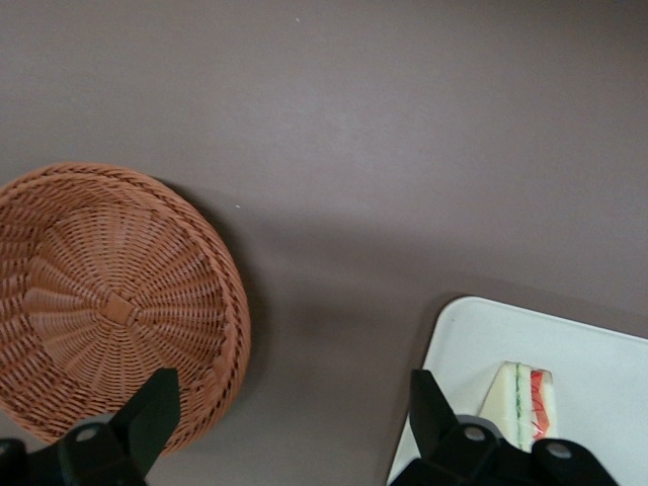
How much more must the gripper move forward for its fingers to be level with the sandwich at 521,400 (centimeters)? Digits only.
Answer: 19.5
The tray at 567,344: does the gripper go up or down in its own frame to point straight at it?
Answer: down
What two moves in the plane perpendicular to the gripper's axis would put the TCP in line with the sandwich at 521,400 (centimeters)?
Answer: 20.3 right; 12.9 down
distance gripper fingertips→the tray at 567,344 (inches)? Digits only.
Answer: 13.4
